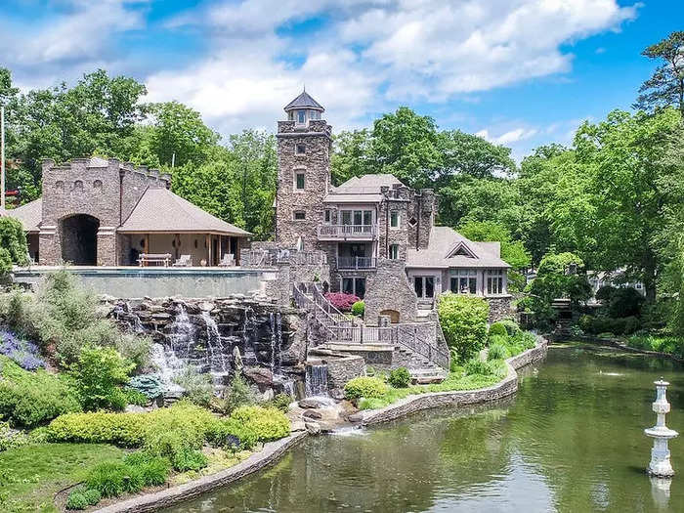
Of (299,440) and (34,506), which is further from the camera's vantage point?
(299,440)

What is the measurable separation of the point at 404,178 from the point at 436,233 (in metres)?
16.8

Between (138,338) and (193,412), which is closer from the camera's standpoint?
(193,412)

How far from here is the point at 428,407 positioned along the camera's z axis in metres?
31.2

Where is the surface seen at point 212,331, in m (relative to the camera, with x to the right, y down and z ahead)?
(-5.51, 3.20, 30.64)

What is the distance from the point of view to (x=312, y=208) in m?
50.8

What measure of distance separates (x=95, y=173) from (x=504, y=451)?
27.2 metres

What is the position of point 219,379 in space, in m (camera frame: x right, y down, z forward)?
(-4.93, 4.94, 28.91)

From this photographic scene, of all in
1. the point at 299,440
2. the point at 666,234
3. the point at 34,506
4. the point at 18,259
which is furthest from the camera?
the point at 666,234

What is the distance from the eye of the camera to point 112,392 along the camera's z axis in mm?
23891

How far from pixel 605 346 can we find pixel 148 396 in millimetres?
37581

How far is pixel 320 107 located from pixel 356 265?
37.5 ft

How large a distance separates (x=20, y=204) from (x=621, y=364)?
46819 millimetres

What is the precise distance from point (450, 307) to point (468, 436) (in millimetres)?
12500

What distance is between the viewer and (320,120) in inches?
1993

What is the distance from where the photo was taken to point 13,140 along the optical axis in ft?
188

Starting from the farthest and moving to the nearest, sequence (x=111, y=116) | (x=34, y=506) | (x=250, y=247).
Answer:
(x=111, y=116) → (x=250, y=247) → (x=34, y=506)

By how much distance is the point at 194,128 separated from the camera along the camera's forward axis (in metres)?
64.4

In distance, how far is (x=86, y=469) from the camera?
62.6 feet

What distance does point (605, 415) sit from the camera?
30.2 metres

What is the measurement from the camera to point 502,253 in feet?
203

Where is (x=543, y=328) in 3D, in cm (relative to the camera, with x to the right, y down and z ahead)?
(1644, 589, 5862)
